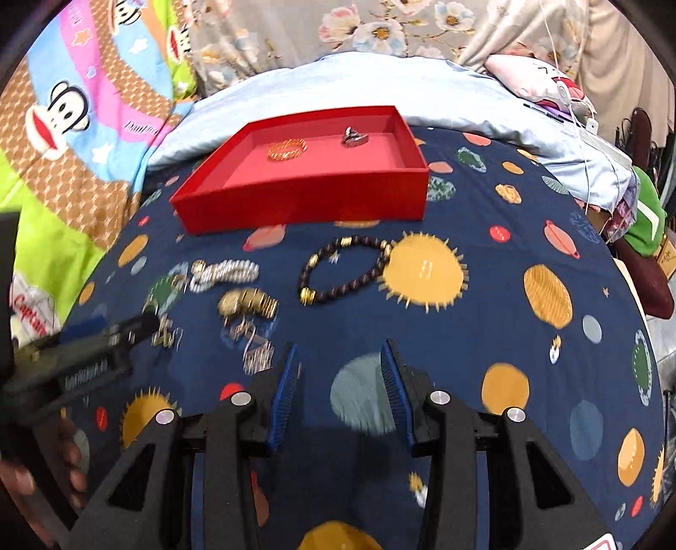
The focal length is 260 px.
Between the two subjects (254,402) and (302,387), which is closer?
(254,402)

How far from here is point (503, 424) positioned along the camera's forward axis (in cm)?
6.2

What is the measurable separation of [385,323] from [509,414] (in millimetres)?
106

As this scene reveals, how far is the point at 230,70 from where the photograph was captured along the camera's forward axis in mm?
828

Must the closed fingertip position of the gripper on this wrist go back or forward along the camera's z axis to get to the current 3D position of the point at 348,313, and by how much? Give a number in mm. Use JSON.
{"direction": "forward", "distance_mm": 45}

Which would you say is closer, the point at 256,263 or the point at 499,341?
the point at 499,341

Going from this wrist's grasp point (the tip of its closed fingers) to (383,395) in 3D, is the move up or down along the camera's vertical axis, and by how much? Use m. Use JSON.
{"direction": "down", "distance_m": 0.026}

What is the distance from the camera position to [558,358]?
0.13m

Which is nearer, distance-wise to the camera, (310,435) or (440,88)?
(310,435)

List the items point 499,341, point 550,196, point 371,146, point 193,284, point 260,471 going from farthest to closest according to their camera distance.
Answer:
point 371,146
point 550,196
point 193,284
point 499,341
point 260,471

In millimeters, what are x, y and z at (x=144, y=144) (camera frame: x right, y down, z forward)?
(-445, -320, 410)

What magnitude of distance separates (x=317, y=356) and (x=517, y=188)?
11.72 inches

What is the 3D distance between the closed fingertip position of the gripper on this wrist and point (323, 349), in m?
0.03

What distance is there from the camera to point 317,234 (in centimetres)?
22.3

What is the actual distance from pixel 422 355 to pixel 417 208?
0.12 m

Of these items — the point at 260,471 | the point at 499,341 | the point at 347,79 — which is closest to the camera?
the point at 260,471

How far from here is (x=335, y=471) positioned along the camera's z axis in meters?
0.11

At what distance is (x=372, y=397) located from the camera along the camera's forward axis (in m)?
0.14

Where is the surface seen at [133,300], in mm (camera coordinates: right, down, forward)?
(-208, 16, 204)

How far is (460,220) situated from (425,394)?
0.610ft

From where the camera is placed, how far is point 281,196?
208mm

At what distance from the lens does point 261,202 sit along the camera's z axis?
214 mm

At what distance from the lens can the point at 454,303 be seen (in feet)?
0.55

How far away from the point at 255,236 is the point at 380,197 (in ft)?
0.39

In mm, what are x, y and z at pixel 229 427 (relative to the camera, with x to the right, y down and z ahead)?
(-32, 41, 63)

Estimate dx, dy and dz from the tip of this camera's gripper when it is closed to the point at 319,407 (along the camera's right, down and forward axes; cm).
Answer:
(-1.3, 3.3, 0.8)

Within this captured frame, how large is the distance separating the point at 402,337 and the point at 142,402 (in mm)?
196
